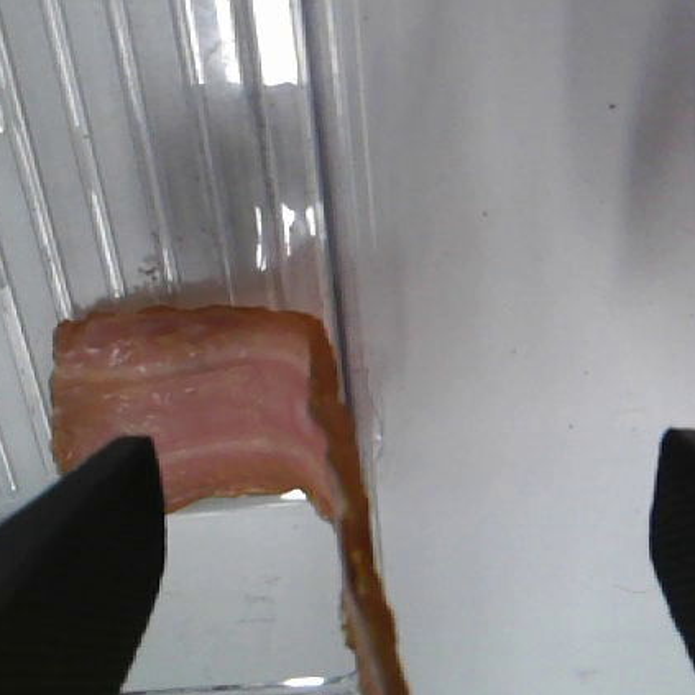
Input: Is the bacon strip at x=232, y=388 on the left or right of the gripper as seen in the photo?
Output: Left.
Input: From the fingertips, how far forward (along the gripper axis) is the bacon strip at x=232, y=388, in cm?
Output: About 4.5 cm.
